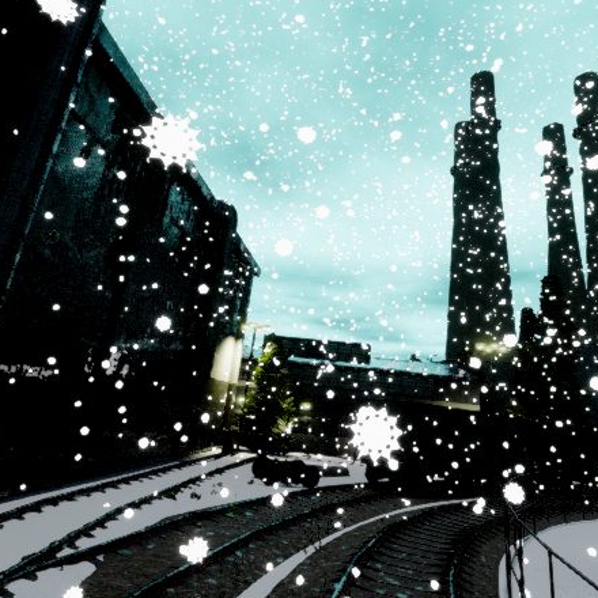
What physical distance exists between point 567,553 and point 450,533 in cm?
372

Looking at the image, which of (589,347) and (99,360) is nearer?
(99,360)

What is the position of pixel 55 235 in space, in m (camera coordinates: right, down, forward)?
(-8.44, -2.23, 15.12)

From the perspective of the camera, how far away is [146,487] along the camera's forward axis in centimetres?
1730

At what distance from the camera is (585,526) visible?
771 inches

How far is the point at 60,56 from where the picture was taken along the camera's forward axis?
1228 centimetres

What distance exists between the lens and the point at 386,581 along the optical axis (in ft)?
32.9

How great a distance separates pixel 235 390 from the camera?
38.6m

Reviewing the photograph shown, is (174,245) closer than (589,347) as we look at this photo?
Yes

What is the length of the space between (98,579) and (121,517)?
4.21 m

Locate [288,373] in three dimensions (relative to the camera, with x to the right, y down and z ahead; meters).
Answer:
(-0.86, 6.18, 37.78)

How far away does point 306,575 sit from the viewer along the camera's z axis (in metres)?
10.0

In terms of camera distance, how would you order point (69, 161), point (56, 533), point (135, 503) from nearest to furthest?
point (56, 533) < point (135, 503) < point (69, 161)

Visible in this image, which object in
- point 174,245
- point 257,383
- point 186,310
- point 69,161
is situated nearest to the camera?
point 69,161

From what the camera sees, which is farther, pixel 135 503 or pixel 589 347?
pixel 589 347

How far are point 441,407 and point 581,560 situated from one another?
9754 mm

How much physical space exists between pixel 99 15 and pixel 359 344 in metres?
35.7

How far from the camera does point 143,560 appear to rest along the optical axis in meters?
9.75

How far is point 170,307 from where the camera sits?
81.3ft

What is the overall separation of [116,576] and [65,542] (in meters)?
1.70

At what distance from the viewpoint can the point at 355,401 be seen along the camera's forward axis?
130 feet

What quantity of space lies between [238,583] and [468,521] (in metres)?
11.4

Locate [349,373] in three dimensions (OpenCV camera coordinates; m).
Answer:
(4.68, 6.66, 40.53)
